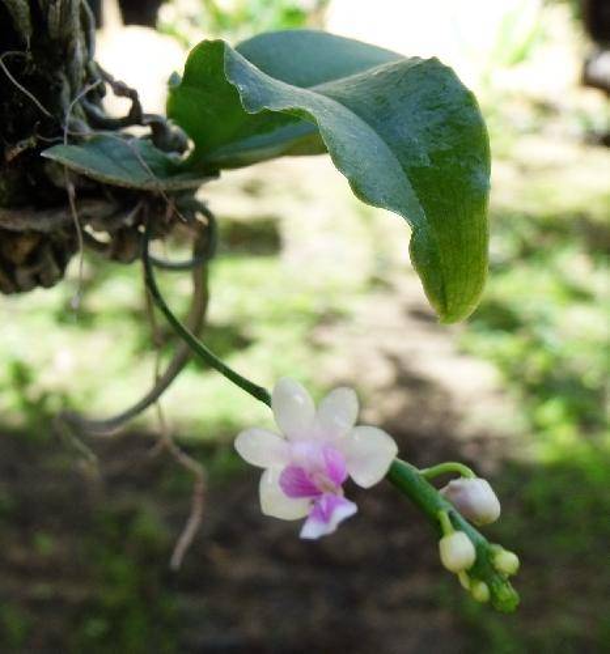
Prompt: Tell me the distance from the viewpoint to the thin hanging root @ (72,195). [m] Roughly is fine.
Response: 0.33

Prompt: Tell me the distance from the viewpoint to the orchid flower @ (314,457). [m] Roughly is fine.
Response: 0.29

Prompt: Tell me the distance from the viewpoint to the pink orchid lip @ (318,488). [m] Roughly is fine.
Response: 0.29

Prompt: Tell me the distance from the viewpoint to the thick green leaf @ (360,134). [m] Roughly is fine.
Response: 0.31

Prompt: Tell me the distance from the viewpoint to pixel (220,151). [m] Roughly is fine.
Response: 0.37

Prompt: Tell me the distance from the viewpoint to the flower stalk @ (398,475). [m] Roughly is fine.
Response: 0.29

